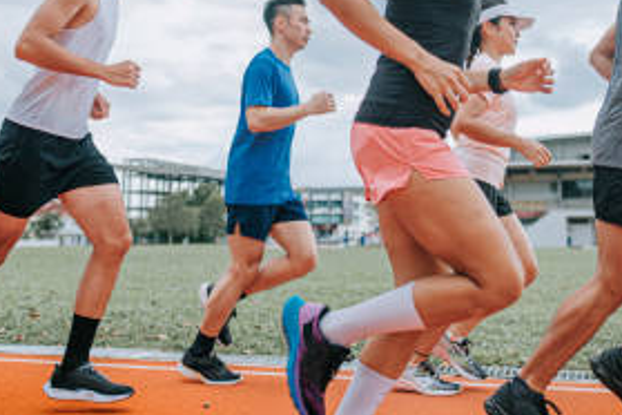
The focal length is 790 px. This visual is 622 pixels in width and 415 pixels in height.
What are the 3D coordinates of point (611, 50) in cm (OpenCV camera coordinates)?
(164, -86, 418)

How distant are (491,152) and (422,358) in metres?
1.46

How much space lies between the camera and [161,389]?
481cm

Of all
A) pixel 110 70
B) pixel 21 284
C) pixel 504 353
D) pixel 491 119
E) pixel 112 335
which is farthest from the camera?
pixel 21 284

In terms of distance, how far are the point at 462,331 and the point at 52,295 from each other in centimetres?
771

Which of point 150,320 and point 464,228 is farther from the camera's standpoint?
point 150,320

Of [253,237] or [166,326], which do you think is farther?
[166,326]

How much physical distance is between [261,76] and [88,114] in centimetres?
109

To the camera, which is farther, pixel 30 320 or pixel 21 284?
pixel 21 284

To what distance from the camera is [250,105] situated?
482 cm

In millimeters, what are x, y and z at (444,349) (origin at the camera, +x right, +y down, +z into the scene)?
(835, 867, 5001)

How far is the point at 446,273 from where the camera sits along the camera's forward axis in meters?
2.87

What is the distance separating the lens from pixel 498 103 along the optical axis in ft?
16.1

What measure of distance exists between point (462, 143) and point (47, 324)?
469 cm

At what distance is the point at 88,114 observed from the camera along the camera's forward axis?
4.42m

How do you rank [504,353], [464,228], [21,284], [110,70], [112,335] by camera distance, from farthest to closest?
[21,284]
[112,335]
[504,353]
[110,70]
[464,228]

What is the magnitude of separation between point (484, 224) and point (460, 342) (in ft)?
8.96

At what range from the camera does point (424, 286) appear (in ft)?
8.76

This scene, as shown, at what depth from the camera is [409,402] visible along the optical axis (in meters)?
4.48

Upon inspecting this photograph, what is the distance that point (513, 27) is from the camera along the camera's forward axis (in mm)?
4804

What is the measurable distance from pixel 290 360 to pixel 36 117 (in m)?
2.22

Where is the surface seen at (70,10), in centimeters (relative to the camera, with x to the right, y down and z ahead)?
(-128, -105, 412)

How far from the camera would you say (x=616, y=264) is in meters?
3.56
